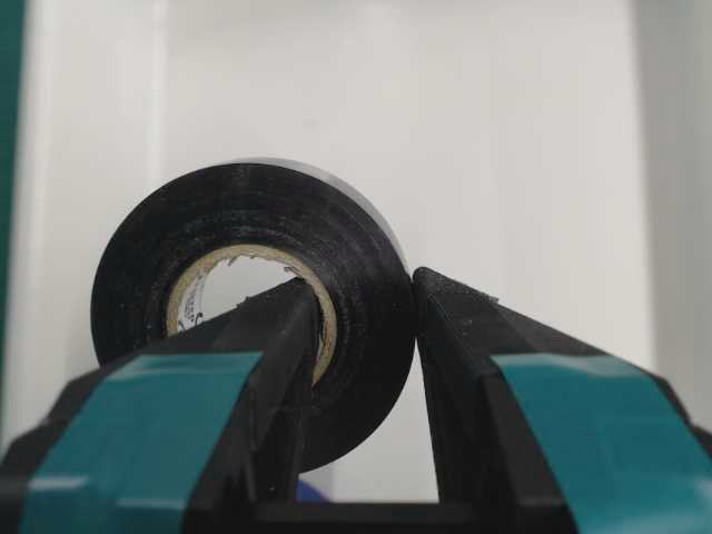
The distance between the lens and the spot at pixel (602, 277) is 20.2 cm.
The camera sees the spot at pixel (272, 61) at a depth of 24.0 cm.
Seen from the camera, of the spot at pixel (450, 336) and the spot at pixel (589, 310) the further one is the spot at pixel (589, 310).
